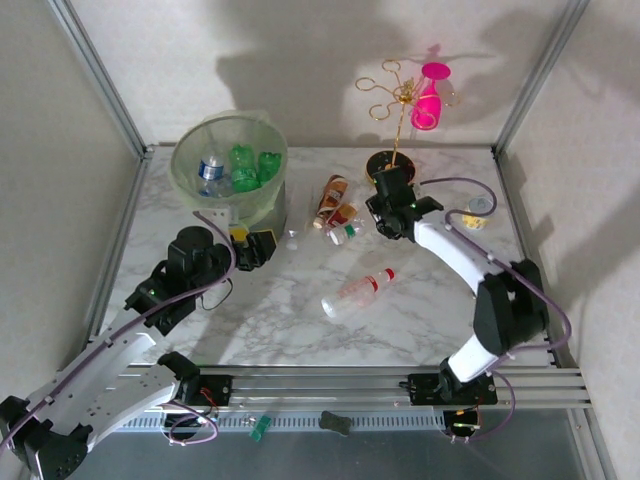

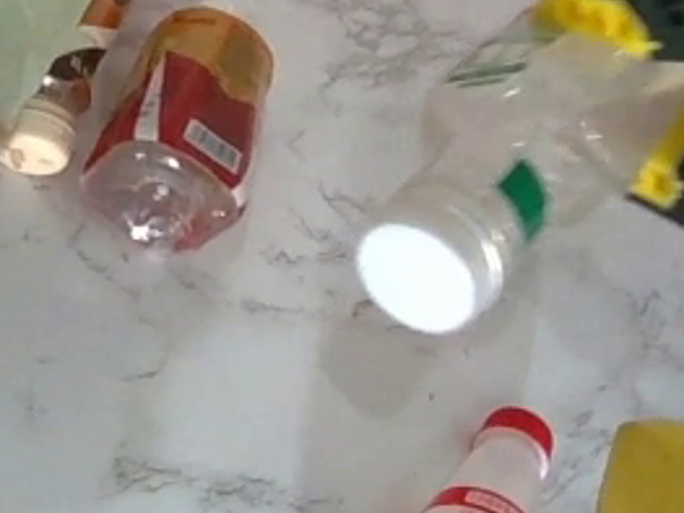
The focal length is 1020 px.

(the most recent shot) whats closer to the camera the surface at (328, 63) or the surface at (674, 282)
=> The surface at (328, 63).
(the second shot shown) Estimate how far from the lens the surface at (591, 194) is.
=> 336 millimetres.
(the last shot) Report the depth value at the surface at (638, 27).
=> 324 millimetres.
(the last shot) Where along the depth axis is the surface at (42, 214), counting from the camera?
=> 396 millimetres.
